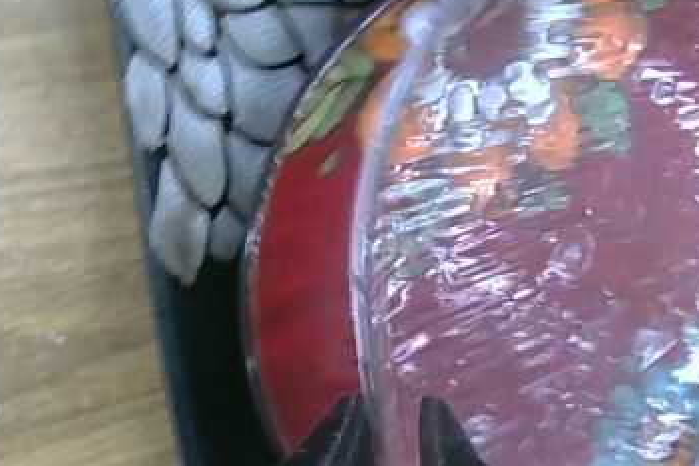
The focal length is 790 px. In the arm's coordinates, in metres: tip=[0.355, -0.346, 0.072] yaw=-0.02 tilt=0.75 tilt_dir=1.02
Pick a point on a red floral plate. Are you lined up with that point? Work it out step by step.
Red floral plate: at (306, 328)
Spot straight below the gripper: (353, 382)
Gap right in the image ≈ -0.010 m
Gap up in the image ≈ 0.013 m
Image right, in the arm's axes = (cos(yaw), sin(yaw)) = (cos(-0.02), sin(-0.02)) = (1.000, -0.020)
Image up, in the arm's axes = (-sin(yaw), cos(yaw)) = (0.020, 1.000)
Move = gap right × image right + gap up × image up = -0.010 × (1.000, -0.020) + 0.013 × (0.020, 1.000) = (-0.010, 0.013) m
Goal = tip + move = (0.355, -0.346) + (-0.010, 0.013) = (0.345, -0.333) m
Length of the move = √((-0.010)² + 0.013²) = 0.016 m
Lined up (within 0.02 m)? 0.016 < 0.02, so yes
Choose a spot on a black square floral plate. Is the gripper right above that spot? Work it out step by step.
Black square floral plate: at (189, 67)
Spot straight below the gripper: (353, 382)
Gap right in the image ≈ -0.029 m
Gap up in the image ≈ 0.063 m
Image right, in the arm's axes = (cos(yaw), sin(yaw)) = (cos(-0.02), sin(-0.02)) = (1.000, -0.020)
Image up, in the arm's axes = (-sin(yaw), cos(yaw)) = (0.020, 1.000)
Move = gap right × image right + gap up × image up = -0.029 × (1.000, -0.020) + 0.063 × (0.020, 1.000) = (-0.028, 0.064) m
Goal = tip + move = (0.355, -0.346) + (-0.028, 0.064) = (0.327, -0.282) m
Length of the move = √((-0.028)² + 0.064²) = 0.070 m
Lined up (within 0.02 m)? 0.070 ≥ 0.02, so no
